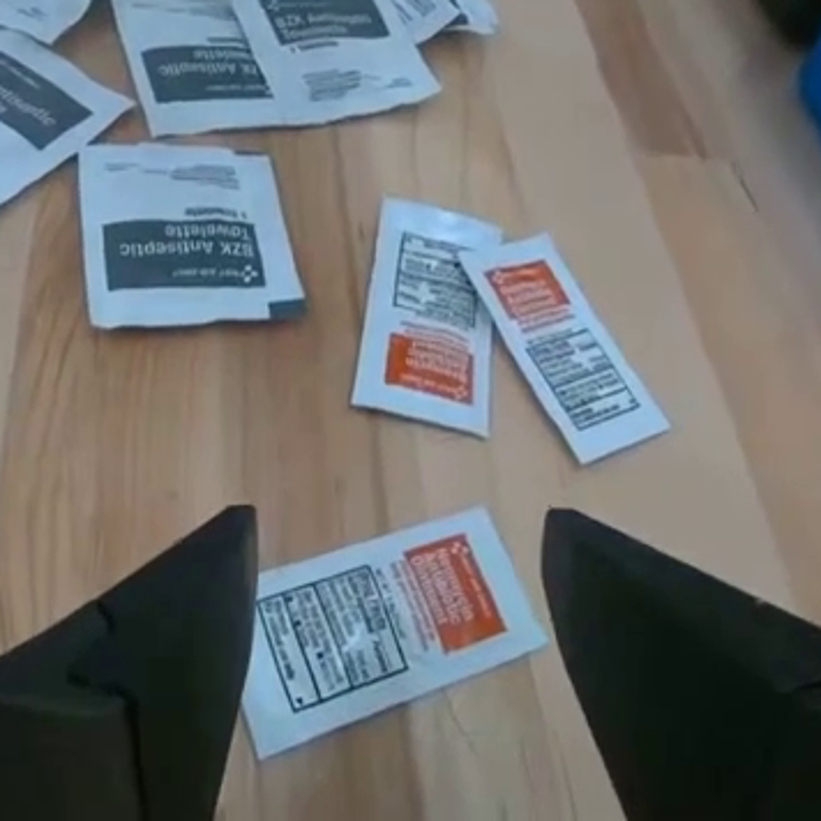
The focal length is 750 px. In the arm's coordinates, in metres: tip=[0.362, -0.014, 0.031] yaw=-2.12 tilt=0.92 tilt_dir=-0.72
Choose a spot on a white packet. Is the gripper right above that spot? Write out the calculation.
White packet: pixel (400, 614)
Going straight down, the gripper lands at: (336, 617)
Offset right in the image ≈ 0.013 m
Offset up in the image ≈ 0.001 m
Image right, in the arm's axes = (cos(yaw), sin(yaw)) = (cos(-2.12), sin(-2.12)) = (-0.522, -0.853)
Image up, in the arm's axes = (-sin(yaw), cos(yaw)) = (0.853, -0.522)
Move = offset right * image right + offset up * image up = 0.013 * (-0.522, -0.853) + 0.001 * (0.853, -0.522) = (-0.006, -0.012) m
New position = tip + move = (0.362, -0.014) + (-0.006, -0.012) = (0.356, -0.026) m
Length of the move = sqrt((-0.006)^2 + (-0.012)^2) = 0.013 m
Lined up (within 0.02 m)? 0.013 < 0.02, so yes
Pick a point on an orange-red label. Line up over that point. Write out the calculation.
Orange-red label: pixel (446, 568)
Going straight down, the gripper lands at: (336, 617)
Offset right in the image ≈ 0.024 m
Offset up in the image ≈ 0.011 m
Image right, in the arm's axes = (cos(yaw), sin(yaw)) = (cos(-2.12), sin(-2.12)) = (-0.522, -0.853)
Image up, in the arm's axes = (-sin(yaw), cos(yaw)) = (0.853, -0.522)
Move = offset right * image right + offset up * image up = 0.024 * (-0.522, -0.853) + 0.011 * (0.853, -0.522) = (-0.003, -0.026) m
New position = tip + move = (0.362, -0.014) + (-0.003, -0.026) = (0.359, -0.040) m
Length of the move = sqrt((-0.003)^2 + (-0.026)^2) = 0.026 m
Lined up to begin with (within 0.02 m)? 0.026 >= 0.02, so no
